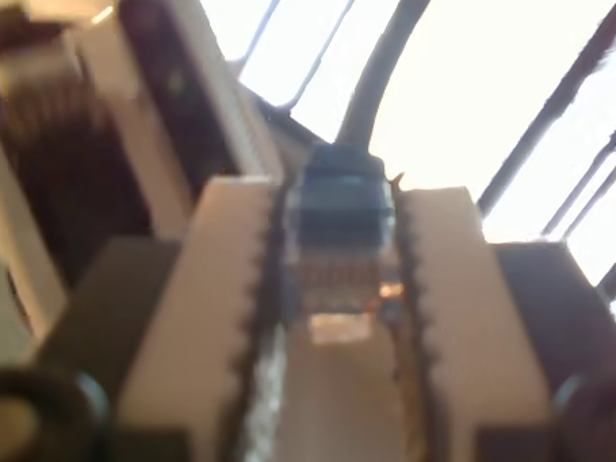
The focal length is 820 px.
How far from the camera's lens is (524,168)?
2645 mm

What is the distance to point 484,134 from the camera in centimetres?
263.8

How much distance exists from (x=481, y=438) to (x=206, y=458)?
24mm

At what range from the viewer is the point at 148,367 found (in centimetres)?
7.9

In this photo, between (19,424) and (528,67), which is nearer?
(19,424)

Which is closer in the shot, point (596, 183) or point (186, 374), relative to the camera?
point (186, 374)

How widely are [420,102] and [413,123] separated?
0.075 m

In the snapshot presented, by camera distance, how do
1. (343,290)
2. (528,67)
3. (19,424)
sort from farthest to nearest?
(528,67)
(343,290)
(19,424)

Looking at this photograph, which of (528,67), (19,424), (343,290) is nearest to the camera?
(19,424)

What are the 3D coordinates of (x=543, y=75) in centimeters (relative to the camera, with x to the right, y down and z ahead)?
(73.8, -48.8, 254.4)

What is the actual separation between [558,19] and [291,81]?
1066mm

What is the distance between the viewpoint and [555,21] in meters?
2.488

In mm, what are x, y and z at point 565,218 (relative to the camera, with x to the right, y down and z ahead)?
(845, -40, 2673)

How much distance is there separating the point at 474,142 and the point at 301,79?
80.0cm

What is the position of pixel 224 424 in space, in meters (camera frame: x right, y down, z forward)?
(-0.007, 0.017, 0.075)

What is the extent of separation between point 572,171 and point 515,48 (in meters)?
0.440

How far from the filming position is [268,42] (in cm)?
312.5

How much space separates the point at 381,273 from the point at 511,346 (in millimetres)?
27

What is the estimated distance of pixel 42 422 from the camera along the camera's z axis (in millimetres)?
69

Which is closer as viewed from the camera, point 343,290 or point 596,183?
point 343,290

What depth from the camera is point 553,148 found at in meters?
2.603

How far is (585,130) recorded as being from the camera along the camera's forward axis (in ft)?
8.419

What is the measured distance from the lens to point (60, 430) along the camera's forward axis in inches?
2.69
